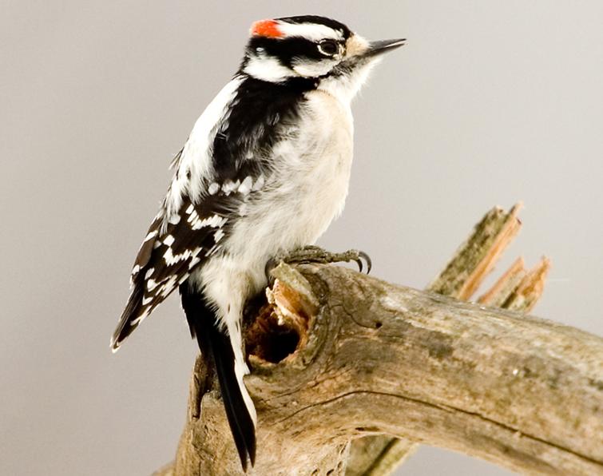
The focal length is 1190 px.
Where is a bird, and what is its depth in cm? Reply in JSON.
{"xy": [251, 191], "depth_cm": 36.6}
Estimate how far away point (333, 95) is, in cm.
39.3
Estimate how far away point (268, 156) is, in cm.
36.9
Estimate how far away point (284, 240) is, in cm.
37.1
